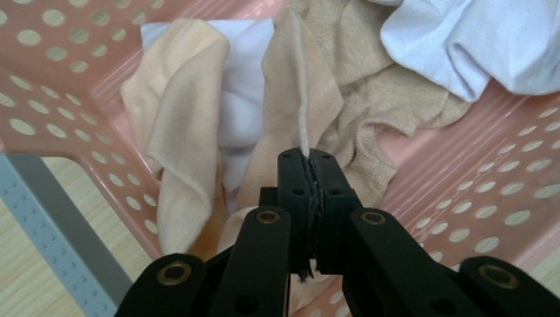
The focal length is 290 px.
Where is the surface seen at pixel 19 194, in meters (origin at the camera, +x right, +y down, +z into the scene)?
(-0.092, 0.013, 0.100)

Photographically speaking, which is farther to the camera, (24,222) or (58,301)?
(58,301)

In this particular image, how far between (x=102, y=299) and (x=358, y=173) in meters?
0.132

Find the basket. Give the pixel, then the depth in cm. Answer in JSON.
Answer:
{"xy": [58, 73], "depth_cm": 16.1}

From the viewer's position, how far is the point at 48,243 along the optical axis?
3.86 inches

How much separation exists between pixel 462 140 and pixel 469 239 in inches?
3.26

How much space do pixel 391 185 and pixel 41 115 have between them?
0.612 ft

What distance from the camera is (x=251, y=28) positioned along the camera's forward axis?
6.84 inches

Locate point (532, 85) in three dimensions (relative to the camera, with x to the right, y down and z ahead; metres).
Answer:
(0.145, -0.042, 0.163)

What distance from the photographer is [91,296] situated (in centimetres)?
9.6

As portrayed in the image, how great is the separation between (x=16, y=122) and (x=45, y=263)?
114 mm

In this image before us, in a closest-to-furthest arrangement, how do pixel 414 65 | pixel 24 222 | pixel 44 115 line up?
pixel 24 222 → pixel 44 115 → pixel 414 65

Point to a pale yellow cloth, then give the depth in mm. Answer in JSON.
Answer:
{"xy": [176, 126], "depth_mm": 118}

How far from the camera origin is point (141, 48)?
0.186 metres

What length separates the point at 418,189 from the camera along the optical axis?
0.173m

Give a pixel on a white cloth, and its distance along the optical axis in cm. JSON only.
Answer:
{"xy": [247, 99], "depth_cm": 15.6}

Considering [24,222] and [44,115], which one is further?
[44,115]

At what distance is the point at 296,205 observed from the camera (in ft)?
0.272

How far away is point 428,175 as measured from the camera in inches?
6.83

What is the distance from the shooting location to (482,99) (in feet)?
0.574
